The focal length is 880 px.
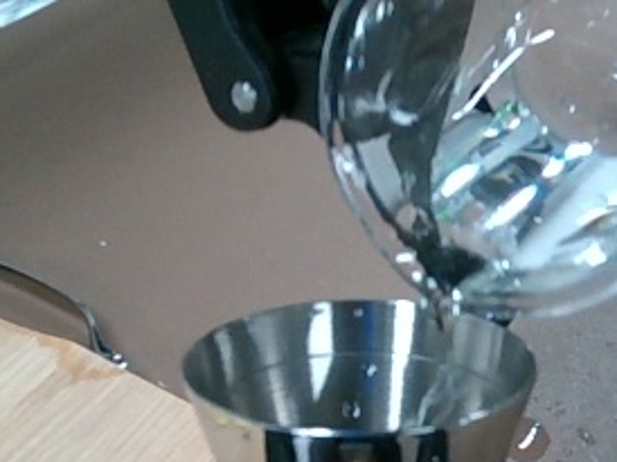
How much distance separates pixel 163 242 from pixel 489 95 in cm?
24.7

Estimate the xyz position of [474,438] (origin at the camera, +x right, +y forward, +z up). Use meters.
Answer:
(0.020, 0.102, -0.025)

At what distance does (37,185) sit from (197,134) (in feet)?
0.240

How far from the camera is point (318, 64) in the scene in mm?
138

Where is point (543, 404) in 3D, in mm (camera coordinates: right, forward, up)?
(79, 283, -58)

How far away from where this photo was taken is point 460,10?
0.130 metres

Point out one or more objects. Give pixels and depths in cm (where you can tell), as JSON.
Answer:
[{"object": "glass", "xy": [521, 102]}, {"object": "steel jigger", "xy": [356, 440], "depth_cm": 9.7}]

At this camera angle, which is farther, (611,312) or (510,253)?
(611,312)

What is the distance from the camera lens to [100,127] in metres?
0.427

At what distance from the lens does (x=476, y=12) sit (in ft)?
0.424

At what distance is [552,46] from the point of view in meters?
0.122

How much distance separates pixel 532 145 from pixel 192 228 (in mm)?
255

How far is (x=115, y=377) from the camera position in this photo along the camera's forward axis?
0.936 ft

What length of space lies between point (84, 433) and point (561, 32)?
0.200 m

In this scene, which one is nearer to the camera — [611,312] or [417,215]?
[417,215]

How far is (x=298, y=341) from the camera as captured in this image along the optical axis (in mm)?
139

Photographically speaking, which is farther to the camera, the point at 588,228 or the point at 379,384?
the point at 379,384

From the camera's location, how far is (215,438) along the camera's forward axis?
109 mm
